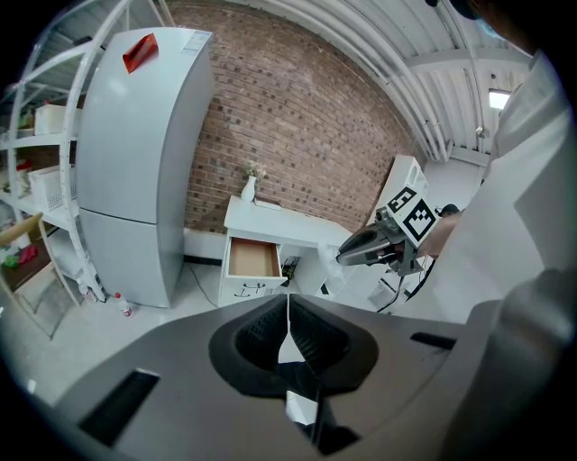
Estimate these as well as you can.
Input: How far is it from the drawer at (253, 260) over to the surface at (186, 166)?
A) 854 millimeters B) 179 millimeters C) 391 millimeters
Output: A
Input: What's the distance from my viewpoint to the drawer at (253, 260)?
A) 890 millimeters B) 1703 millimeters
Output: A
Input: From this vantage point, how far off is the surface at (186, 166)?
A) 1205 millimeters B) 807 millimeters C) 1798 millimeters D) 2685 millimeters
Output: B
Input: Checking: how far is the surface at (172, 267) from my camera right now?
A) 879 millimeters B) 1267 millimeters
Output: A
